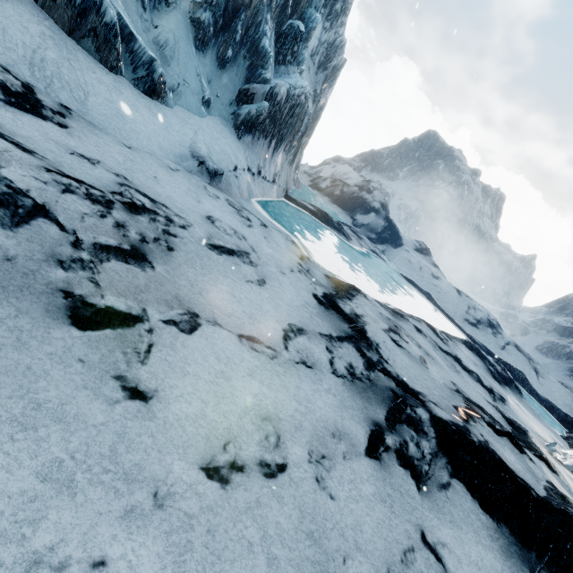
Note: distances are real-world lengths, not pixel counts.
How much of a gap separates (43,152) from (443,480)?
8.22m

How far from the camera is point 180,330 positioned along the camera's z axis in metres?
3.79

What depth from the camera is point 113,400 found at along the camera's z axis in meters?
2.69

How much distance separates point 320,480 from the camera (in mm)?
3443

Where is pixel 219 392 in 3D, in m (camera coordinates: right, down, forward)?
(-0.81, 1.29, 3.49)

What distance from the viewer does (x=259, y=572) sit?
96.3 inches

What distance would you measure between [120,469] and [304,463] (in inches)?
80.7

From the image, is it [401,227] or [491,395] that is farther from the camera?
[401,227]

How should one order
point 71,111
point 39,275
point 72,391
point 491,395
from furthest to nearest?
point 491,395, point 71,111, point 39,275, point 72,391

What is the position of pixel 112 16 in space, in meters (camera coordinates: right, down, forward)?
(-4.67, -7.25, 7.69)

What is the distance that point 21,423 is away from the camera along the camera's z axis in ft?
7.23

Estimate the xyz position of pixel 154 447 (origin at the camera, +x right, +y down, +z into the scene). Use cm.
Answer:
(-121, 147, 263)

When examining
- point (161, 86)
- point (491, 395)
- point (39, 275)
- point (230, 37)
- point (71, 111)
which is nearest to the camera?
point (39, 275)

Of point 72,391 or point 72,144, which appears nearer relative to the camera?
point 72,391

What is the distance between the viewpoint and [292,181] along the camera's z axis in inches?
1109

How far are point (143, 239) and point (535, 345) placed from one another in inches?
2686

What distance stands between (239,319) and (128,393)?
7.57 ft

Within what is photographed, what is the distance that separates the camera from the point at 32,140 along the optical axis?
15.3 ft

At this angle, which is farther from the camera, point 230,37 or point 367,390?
point 230,37

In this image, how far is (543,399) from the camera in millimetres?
24109

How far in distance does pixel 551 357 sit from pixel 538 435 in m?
48.4

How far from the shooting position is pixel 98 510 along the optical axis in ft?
6.89

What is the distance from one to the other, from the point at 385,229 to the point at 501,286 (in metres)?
61.2
